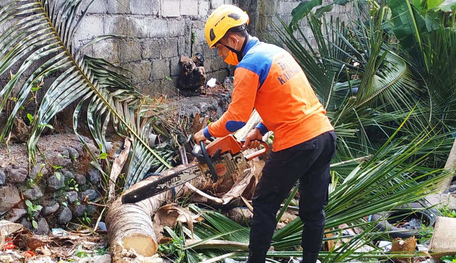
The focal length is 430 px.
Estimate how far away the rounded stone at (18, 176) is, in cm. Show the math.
Endpoints: (6, 175), (27, 175)
Physical span ≈ 13.9 cm
Apparent span = 27 - 6 = 21 px
Depth = focal length · physical span / apparent span = 430 · 13.9 / 21 = 284.6 cm
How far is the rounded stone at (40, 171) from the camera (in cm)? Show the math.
Endpoints: (30, 171), (48, 171)
Physical span ≈ 12.2 cm
Apparent span = 48 - 30 = 18 px
Depth = focal length · physical span / apparent span = 430 · 12.2 / 18 = 291.4 cm
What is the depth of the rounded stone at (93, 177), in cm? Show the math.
Endpoints: (93, 168), (93, 184)
Physical span ≈ 12.8 cm
Apparent span = 184 - 168 = 16 px
Depth = focal length · physical span / apparent span = 430 · 12.8 / 16 = 344.0 cm
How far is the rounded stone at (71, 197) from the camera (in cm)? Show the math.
Endpoints: (65, 196), (78, 196)
Physical span ≈ 10.0 cm
Apparent span = 78 - 65 = 13 px
Depth = focal length · physical span / apparent span = 430 · 10.0 / 13 = 330.8 cm
